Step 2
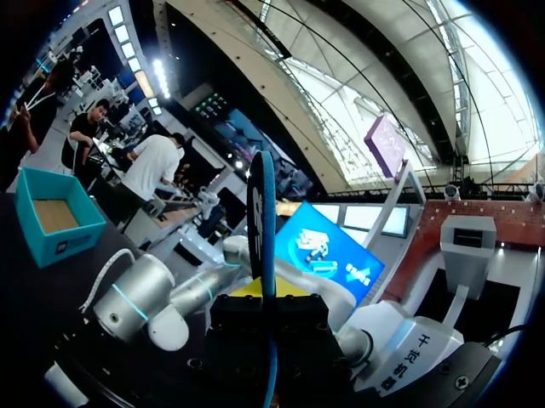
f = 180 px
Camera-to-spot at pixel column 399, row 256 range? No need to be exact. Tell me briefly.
About 2.0 meters from the camera.
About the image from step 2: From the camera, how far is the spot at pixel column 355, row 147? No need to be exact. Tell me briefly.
Maybe 4.4 meters.
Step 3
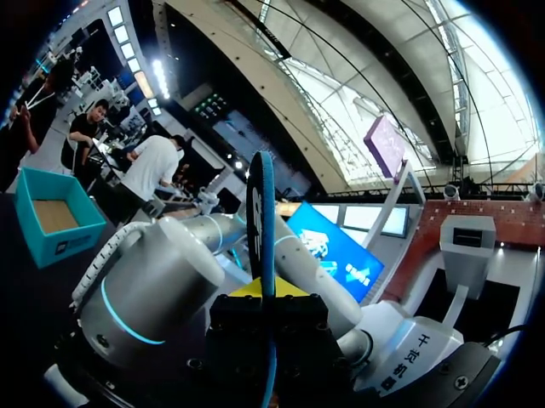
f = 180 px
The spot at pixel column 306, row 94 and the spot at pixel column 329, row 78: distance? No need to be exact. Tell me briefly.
Estimated: 1.0 meters.
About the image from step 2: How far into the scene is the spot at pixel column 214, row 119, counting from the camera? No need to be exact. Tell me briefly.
It's 5.4 meters away.
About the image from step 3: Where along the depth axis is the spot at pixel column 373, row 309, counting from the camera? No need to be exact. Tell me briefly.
Close to 0.4 meters.
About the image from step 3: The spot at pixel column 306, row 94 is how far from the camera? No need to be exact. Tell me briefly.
I'd estimate 4.3 meters.
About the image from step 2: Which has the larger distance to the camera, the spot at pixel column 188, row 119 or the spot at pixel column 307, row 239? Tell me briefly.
The spot at pixel column 188, row 119 lies farther out.
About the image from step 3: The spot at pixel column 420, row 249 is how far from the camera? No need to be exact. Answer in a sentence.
The camera is 1.7 meters from the spot at pixel column 420, row 249.
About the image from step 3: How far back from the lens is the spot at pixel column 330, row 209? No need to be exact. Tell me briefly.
That's 4.5 meters.
